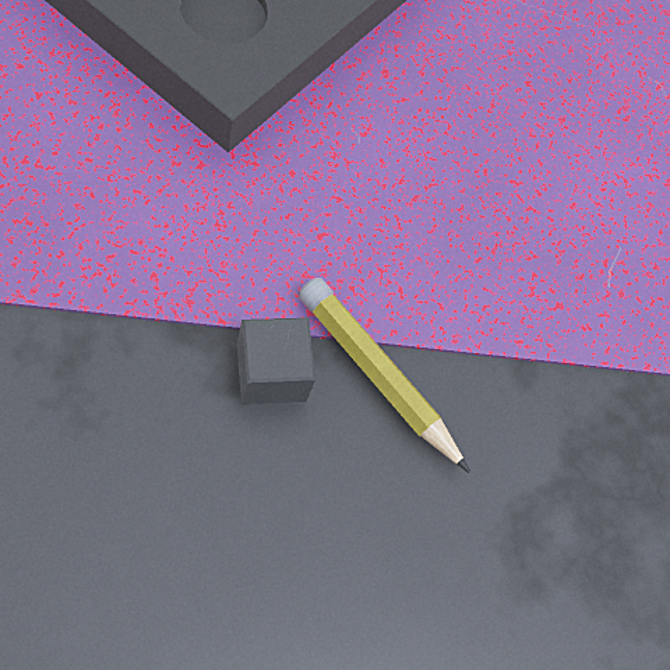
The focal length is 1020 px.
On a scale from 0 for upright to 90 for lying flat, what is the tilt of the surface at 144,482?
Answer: approximately 90°
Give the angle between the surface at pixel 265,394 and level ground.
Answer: approximately 90°
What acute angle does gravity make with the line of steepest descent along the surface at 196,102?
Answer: approximately 0°
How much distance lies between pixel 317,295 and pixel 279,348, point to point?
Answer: approximately 0.030 m
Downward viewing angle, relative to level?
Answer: approximately 64°
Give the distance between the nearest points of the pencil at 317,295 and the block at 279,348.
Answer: approximately 0.008 m
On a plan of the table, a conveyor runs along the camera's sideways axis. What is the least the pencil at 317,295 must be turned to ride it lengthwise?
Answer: approximately 50°
